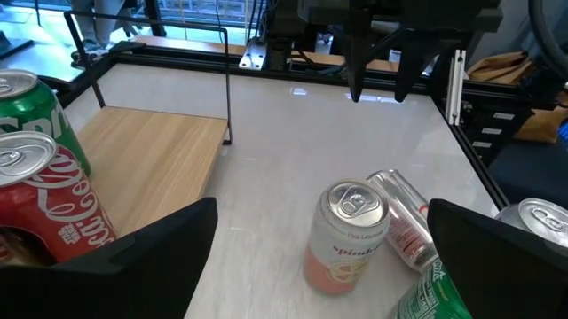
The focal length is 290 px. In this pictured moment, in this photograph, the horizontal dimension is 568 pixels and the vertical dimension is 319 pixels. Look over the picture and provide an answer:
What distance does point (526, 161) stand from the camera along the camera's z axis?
94.6cm

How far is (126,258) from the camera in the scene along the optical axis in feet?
0.202

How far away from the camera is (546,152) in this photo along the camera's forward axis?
990 mm

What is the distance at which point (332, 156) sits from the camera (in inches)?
18.31

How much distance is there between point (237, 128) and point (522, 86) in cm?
66.1

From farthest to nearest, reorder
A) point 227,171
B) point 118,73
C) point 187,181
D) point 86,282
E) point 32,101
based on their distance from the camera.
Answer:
point 118,73 → point 227,171 → point 187,181 → point 32,101 → point 86,282

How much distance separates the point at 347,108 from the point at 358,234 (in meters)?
0.389

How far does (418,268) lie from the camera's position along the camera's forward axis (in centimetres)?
30.8

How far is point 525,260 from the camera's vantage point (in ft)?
0.214

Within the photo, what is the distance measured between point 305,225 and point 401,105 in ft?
1.252

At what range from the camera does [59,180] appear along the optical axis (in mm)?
186

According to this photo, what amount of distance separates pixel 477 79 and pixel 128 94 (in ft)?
3.541

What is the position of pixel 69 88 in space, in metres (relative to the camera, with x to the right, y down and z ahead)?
(-0.388, -0.132, 0.508)

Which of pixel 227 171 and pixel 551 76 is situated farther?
pixel 551 76

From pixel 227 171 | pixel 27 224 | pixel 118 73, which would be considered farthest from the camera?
pixel 118 73

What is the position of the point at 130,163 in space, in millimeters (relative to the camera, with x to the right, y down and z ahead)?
(-192, 2, 350)

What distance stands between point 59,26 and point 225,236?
346.5cm

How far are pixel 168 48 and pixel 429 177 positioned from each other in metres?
0.621

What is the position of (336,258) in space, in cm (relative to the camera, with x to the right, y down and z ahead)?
(4.4, 8.4, 25.1)

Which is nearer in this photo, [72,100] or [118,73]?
[72,100]

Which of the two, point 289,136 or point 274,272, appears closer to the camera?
point 274,272

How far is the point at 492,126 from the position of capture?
0.668 meters

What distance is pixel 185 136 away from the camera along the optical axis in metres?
0.397
